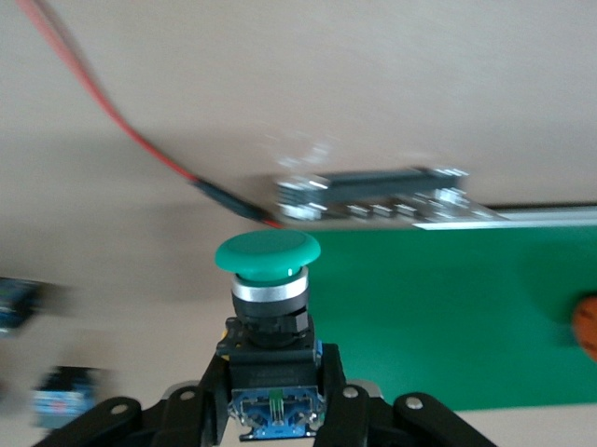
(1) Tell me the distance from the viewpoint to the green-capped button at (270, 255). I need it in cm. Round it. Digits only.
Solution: 13
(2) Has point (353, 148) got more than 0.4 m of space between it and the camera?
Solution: no
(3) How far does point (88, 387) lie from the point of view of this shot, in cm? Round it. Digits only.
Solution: 31
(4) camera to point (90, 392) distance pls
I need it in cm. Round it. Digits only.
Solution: 31
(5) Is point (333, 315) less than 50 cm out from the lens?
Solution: yes
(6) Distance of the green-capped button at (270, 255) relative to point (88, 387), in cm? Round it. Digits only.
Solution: 28
